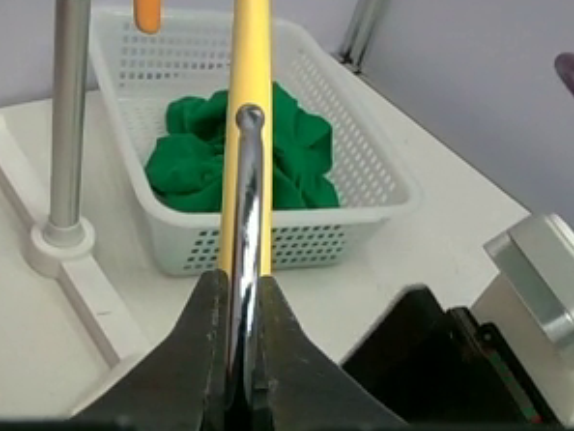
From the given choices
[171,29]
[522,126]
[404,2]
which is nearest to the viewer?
[171,29]

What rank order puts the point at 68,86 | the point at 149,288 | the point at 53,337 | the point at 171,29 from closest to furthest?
the point at 68,86
the point at 53,337
the point at 149,288
the point at 171,29

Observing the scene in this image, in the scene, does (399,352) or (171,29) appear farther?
(171,29)

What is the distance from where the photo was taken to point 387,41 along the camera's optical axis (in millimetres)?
1101

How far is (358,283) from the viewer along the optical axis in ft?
2.403

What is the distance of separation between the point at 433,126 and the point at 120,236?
548mm

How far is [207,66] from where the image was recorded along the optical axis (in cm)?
89.9

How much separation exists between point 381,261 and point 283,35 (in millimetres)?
300

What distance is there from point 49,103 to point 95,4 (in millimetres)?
118

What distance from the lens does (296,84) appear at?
86.9 centimetres

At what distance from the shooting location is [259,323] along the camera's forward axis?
11.5 centimetres

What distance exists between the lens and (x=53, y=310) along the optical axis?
60.7 centimetres

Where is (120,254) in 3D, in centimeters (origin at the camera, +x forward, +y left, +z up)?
(67.5, 15.0, -3.5)

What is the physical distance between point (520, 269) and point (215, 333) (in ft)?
0.546

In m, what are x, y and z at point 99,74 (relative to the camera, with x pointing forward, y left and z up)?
(0.699, 0.177, 0.133)

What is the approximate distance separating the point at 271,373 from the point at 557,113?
0.915 metres

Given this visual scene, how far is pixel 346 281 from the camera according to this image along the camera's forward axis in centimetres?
73.0

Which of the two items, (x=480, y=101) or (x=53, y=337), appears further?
(x=480, y=101)

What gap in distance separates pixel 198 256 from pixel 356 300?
163 mm

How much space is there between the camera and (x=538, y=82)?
3.090 ft

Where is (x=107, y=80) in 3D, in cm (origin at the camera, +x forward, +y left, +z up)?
(69.3, 16.8, 12.6)

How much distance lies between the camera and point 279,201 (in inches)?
26.25

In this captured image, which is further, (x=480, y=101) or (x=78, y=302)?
(x=480, y=101)
